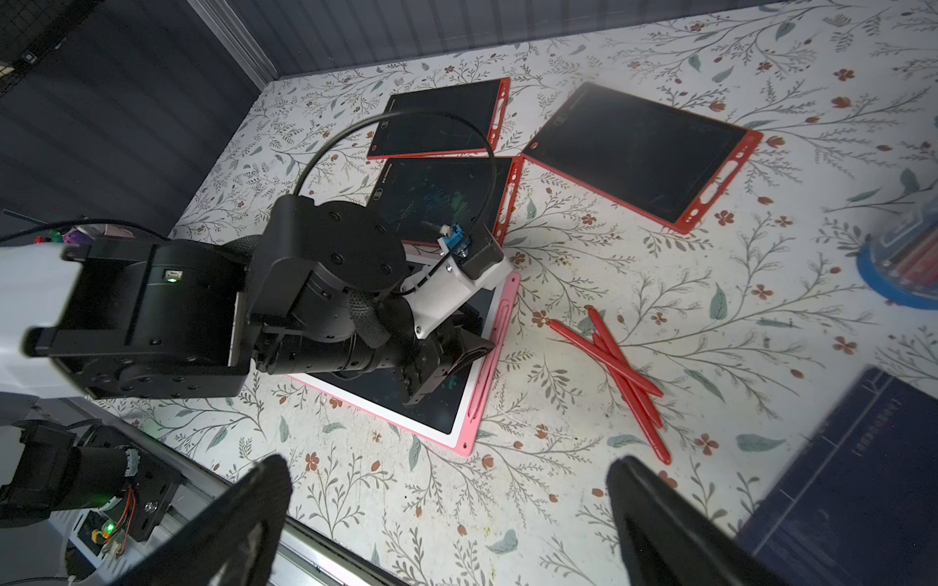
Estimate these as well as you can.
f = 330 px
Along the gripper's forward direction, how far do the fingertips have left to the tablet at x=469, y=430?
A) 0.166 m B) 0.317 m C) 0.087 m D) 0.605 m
A) 0.166 m

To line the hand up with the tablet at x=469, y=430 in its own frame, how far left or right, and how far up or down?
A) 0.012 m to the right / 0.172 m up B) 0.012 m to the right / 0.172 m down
B) 0.012 m to the right / 0.172 m down

